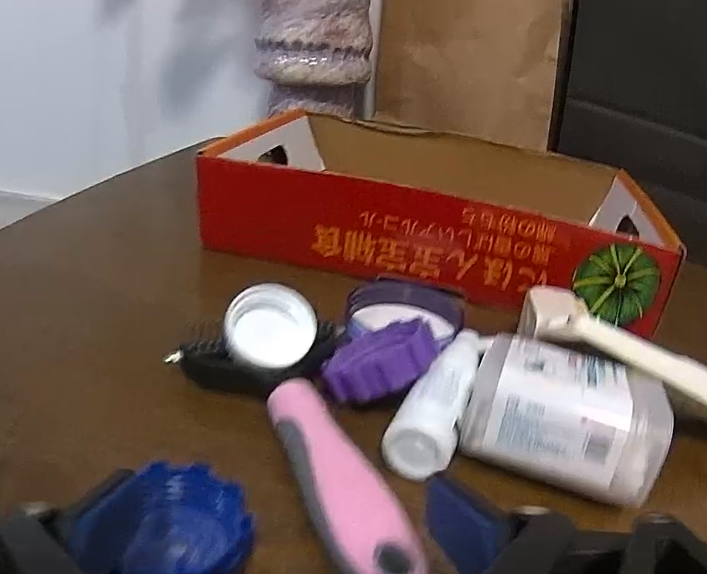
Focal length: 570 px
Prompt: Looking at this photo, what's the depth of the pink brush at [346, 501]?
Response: It's about 0.184 metres away.

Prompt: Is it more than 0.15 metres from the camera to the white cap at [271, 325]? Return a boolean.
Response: True

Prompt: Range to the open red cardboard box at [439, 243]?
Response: 0.356 metres.

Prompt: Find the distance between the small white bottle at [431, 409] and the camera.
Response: 0.224 metres from the camera.

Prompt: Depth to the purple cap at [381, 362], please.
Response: The purple cap at [381, 362] sits about 0.238 metres away.

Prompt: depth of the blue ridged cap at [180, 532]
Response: The depth is 0.163 metres.

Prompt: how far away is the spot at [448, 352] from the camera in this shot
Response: About 0.264 metres from the camera.

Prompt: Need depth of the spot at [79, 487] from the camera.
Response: Roughly 0.195 metres from the viewpoint.

